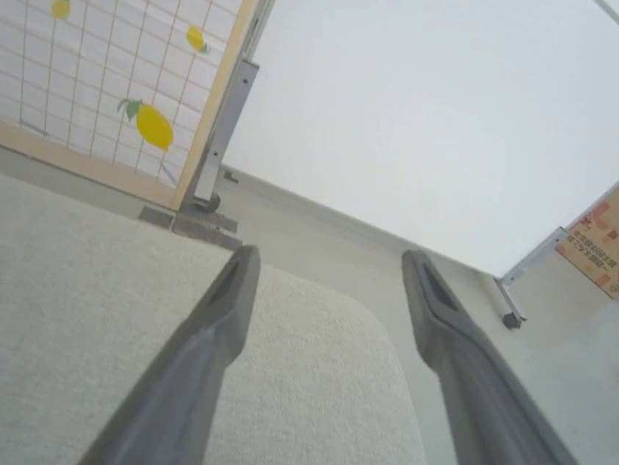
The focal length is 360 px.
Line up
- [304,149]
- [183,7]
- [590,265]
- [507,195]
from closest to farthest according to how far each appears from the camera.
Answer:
[183,7]
[304,149]
[507,195]
[590,265]

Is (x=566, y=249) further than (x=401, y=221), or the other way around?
(x=566, y=249)

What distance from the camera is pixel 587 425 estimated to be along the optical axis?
1087 millimetres

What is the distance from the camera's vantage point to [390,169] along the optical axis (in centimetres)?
106.4

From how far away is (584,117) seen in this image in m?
0.970

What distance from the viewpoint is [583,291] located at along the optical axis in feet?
6.133

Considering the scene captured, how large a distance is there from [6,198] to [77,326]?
0.509 feet

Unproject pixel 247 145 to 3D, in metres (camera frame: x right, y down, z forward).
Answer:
(-0.172, -0.243, 1.013)

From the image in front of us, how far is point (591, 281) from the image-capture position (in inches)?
80.19

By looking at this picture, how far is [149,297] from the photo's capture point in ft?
1.038

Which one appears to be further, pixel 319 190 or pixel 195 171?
pixel 319 190

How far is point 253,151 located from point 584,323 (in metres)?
1.641

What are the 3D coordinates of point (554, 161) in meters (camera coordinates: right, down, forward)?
(0.733, -0.211, 1.054)

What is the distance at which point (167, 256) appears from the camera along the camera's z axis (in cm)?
36.3

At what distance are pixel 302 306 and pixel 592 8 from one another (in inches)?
39.13

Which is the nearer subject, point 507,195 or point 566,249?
point 507,195

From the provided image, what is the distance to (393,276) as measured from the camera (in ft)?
3.739

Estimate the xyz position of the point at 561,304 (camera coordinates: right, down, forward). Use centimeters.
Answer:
(116.0, 33.2, 163.2)

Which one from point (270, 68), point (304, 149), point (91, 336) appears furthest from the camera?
point (304, 149)

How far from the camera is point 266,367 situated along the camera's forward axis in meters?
0.323

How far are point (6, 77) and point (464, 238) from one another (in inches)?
51.14

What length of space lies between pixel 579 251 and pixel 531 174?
136.3cm

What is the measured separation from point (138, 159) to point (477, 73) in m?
0.855
